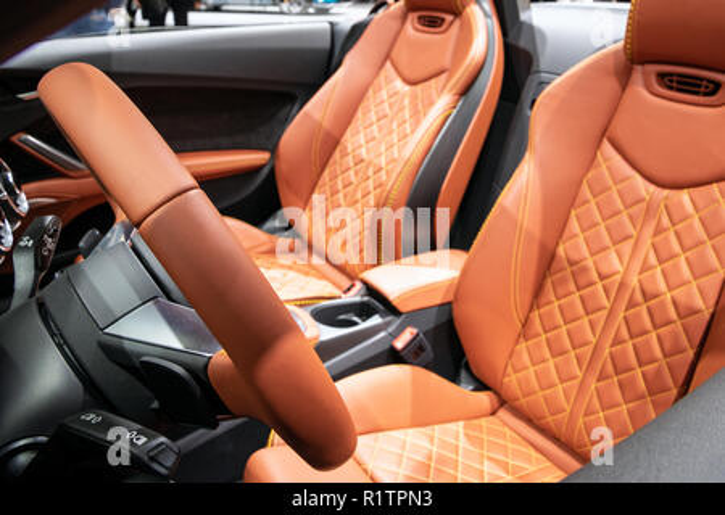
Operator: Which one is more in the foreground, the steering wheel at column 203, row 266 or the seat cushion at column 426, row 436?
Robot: The nearer one is the steering wheel.
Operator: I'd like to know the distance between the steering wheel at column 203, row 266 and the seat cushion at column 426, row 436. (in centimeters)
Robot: roughly 47.0 cm
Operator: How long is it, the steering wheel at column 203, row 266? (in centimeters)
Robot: That's around 37.2 cm.
